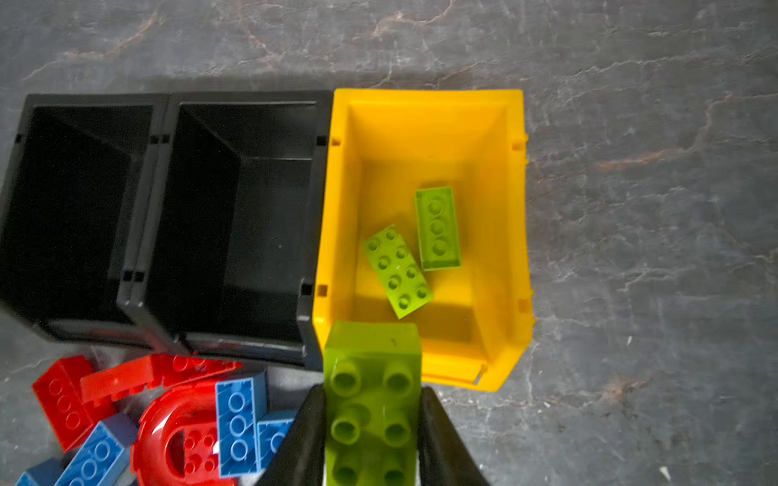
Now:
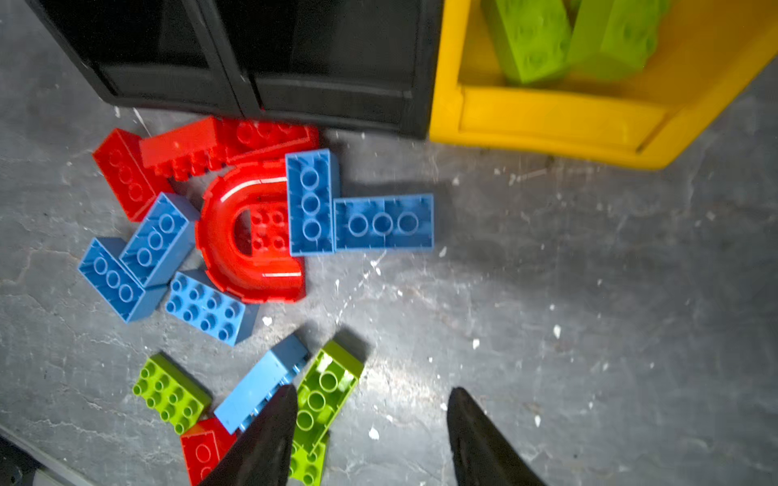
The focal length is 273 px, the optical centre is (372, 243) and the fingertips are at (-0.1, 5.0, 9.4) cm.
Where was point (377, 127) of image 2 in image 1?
[288, 366]
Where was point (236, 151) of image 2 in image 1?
[172, 380]
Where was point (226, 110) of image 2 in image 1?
[161, 350]
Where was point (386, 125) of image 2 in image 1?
[294, 365]
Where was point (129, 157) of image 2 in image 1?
[69, 387]
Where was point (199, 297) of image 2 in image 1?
out of view
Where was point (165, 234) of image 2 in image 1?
[100, 462]
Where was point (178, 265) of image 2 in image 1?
out of view
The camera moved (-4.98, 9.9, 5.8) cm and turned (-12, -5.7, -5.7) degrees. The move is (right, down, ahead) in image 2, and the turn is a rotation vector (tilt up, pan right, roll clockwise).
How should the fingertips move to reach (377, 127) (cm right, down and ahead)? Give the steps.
In image 1: (288, 366)
Lens distortion: small, but non-square pixels can throw off triangulation
Estimated depth ≈ 16.1 cm
Right of the camera ≈ 0.3 cm
Down from the camera ≈ -6.4 cm
Offset = (right, down, depth) − fingertips = (0.3, -6.4, 16.1) − (-0.1, 5.0, 9.4) = (0.4, -11.4, 6.7) cm
Between the fingers? no
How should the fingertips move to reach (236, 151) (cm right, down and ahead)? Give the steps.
In image 1: (172, 380)
Lens distortion: small, but non-square pixels can throw off triangulation
Estimated depth ≈ 19.3 cm
Right of the camera ≈ -9.6 cm
Down from the camera ≈ -6.1 cm
Offset = (right, down, depth) − fingertips = (-9.6, -6.1, 19.3) − (-0.1, 5.0, 9.4) = (-9.5, -11.1, 9.9) cm
Between the fingers? no
